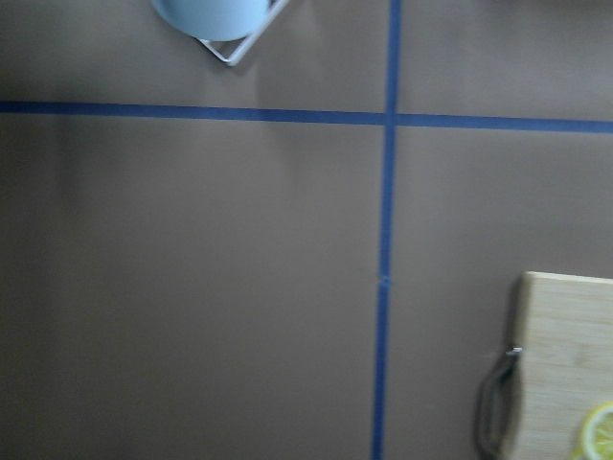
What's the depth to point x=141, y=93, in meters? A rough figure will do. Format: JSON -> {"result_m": 0.37}
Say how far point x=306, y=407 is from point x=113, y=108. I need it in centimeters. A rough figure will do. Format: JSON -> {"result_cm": 31}
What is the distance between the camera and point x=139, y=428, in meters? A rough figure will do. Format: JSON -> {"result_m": 0.40}
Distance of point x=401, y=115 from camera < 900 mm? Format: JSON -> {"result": true}
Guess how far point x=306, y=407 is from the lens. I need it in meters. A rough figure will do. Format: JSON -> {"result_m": 0.39}
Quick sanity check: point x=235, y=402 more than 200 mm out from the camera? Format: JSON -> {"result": true}
